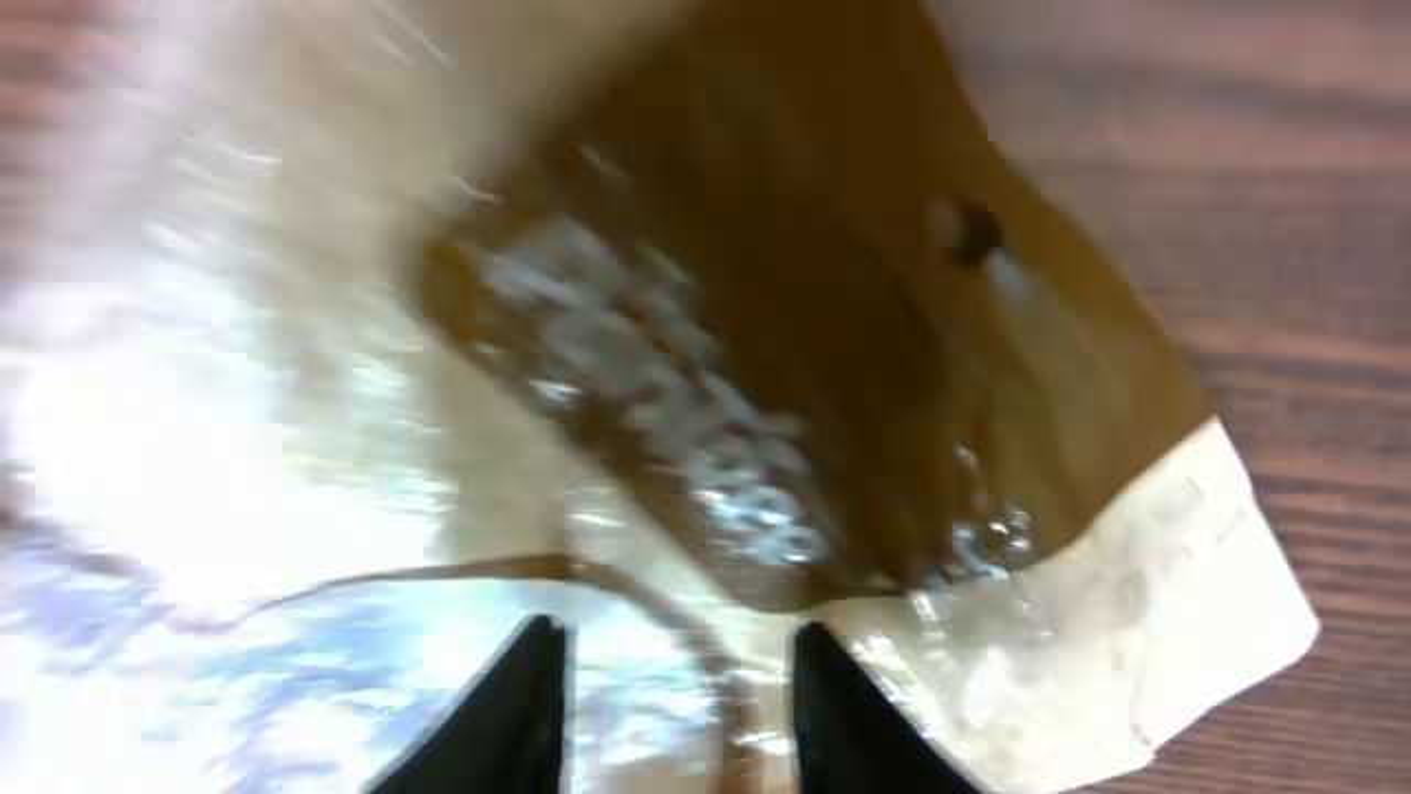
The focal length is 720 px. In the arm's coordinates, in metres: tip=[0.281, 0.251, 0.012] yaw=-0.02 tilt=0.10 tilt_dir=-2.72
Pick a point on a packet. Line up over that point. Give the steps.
Packet: at (585, 305)
Where the gripper would land: (703, 608)
Offset right in the picture ≈ -0.015 m
Offset up in the picture ≈ 0.045 m
Picture right, in the arm's axes = (cos(yaw), sin(yaw)) = (cos(-0.02), sin(-0.02)) = (1.000, -0.020)
Picture up, in the arm's axes = (-sin(yaw), cos(yaw)) = (0.020, 1.000)
Move = offset right * picture right + offset up * picture up = -0.015 * (1.000, -0.020) + 0.045 * (0.020, 1.000) = (-0.014, 0.045) m
New position = tip + move = (0.281, 0.251) + (-0.014, 0.045) = (0.267, 0.296) m
Distance to move = sqrt((-0.014)^2 + 0.045^2) = 0.047 m
Lined up to begin with (within 0.02 m)? 0.047 >= 0.02, so no
